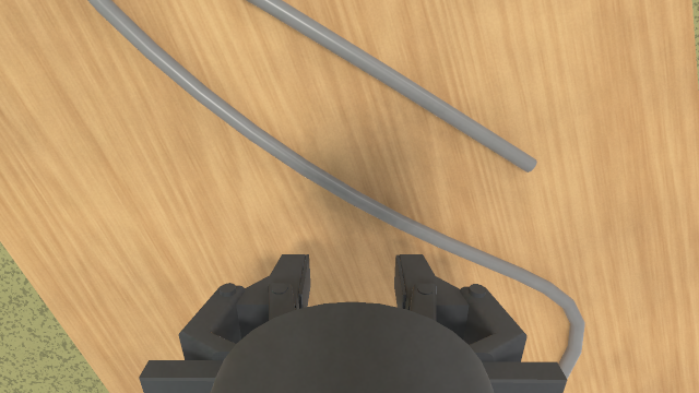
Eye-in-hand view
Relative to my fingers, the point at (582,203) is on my right.
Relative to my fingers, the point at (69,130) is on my left.
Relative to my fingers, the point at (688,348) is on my right.
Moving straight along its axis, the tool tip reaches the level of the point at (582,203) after 5 centimetres.
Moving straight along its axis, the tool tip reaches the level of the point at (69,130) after 4 centimetres.
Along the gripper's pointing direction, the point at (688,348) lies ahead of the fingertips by 4 centimetres.
